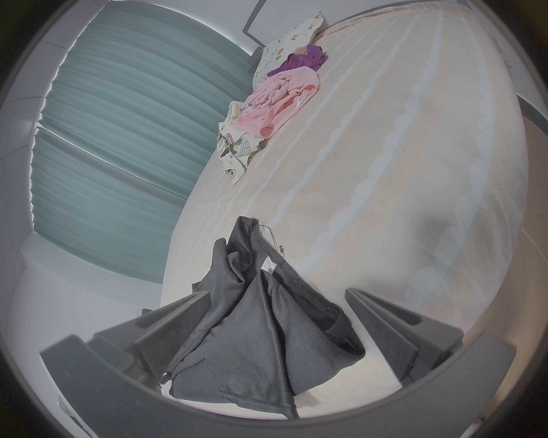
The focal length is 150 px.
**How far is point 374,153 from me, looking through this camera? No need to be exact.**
Roughly 113 millimetres.

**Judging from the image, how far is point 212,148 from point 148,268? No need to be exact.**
Roughly 1968 millimetres.

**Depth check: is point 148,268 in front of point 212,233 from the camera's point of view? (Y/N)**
N.

